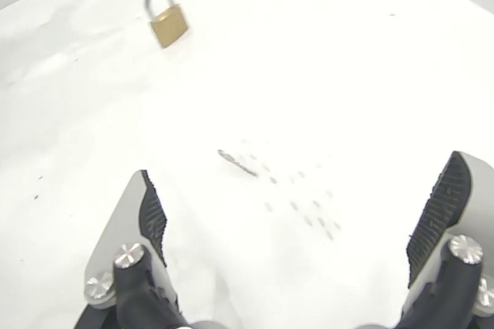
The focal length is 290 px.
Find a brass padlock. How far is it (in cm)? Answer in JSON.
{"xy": [169, 24], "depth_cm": 34.8}
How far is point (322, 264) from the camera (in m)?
0.215
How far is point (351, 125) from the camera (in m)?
0.272
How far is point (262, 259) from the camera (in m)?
0.221
